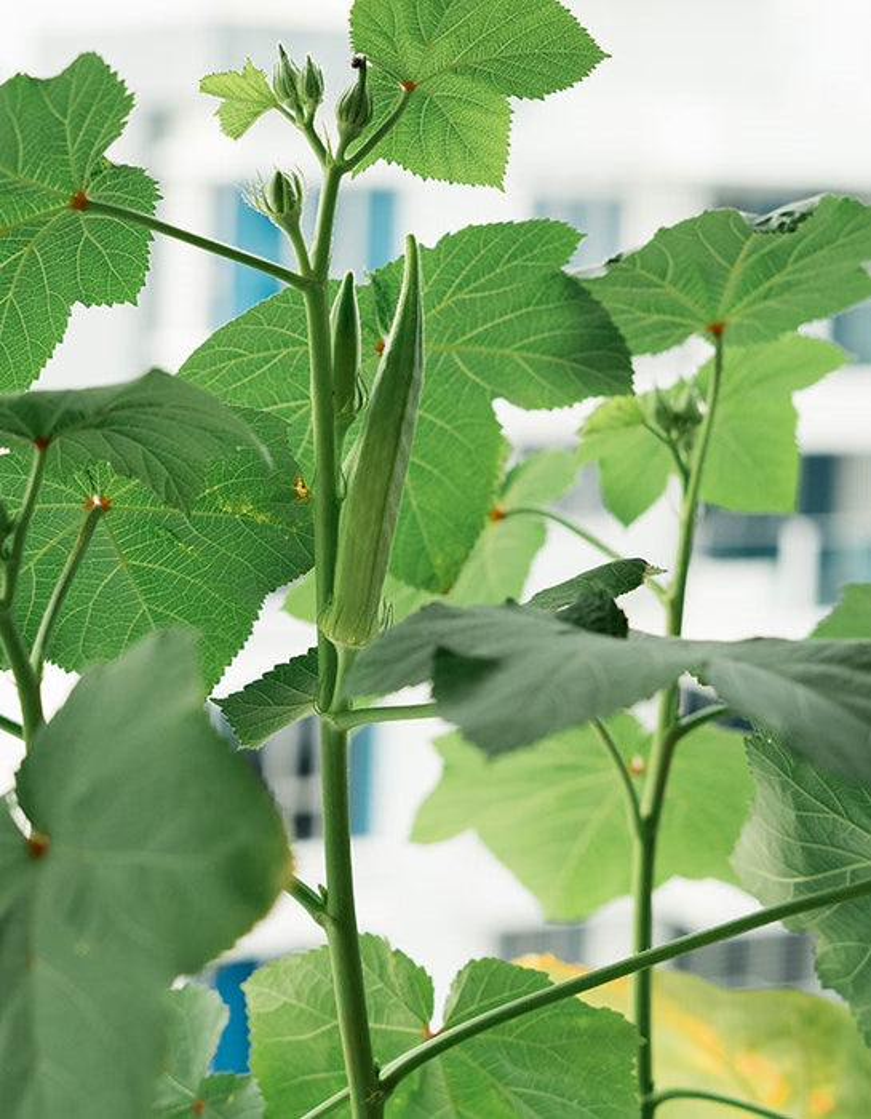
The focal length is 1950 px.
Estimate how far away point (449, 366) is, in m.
0.799
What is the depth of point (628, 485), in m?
0.972
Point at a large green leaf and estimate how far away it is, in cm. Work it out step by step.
Location: (465, 371)
Edge pixels: (229, 403), (609, 320)
Size in pixels = √((609 − 229)² + (403 − 320)²) = 389 px
Real size ≈ 15.7 cm
Depth = focal length × real size ÷ size in pixels = 1950 × 15.7 ÷ 389 = 78.7 cm
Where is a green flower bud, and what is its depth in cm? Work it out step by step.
Location: (355, 104)
Edge pixels: (347, 143), (363, 55)
Size in pixels = √((363 − 347)² + (143 − 55)²) = 89 px
Real size ≈ 3.0 cm
Depth = focal length × real size ÷ size in pixels = 1950 × 3.0 ÷ 89 = 65.7 cm
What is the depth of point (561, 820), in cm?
100.2
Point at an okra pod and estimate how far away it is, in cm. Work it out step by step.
Location: (377, 470)
Edge pixels: (346, 643), (413, 237)
Size in pixels = √((413 − 346)² + (643 − 237)²) = 411 px
Real size ≈ 13.4 cm
Depth = focal length × real size ÷ size in pixels = 1950 × 13.4 ÷ 411 = 63.6 cm
